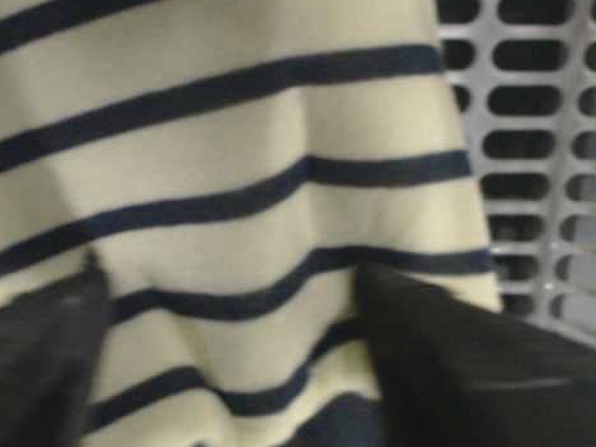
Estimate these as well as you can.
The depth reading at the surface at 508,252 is 30.2 cm.
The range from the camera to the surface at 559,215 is 29.8 cm.
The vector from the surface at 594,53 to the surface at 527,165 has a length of 4.3 cm.
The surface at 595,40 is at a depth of 27.6 cm.
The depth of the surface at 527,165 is 29.3 cm.
